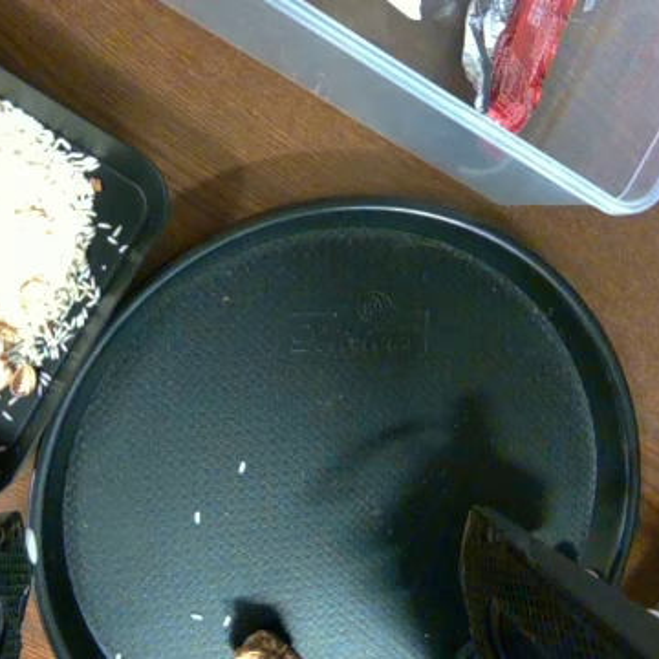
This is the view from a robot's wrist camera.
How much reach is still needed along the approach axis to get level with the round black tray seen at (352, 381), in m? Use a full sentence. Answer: Only counting the approach direction, the round black tray seen at (352, 381) is forward of the fingertip plane by 0.227 m.
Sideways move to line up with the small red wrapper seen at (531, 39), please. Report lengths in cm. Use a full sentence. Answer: To be in line with the small red wrapper seen at (531, 39), the fingertips should slide 14.9 cm right.
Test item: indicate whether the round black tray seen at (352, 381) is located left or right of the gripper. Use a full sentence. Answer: To reach the round black tray seen at (352, 381), the hand has to go right.
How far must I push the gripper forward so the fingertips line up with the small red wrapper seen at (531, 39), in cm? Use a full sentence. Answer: Moving straight along its axis, the tool tip reaches the level of the small red wrapper seen at (531, 39) after 27.8 cm.
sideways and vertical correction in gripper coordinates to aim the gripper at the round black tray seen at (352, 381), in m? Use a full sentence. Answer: The alignment correction needed for the round black tray seen at (352, 381) in the end effector's frame is 0.059 m right and 0.106 m down.
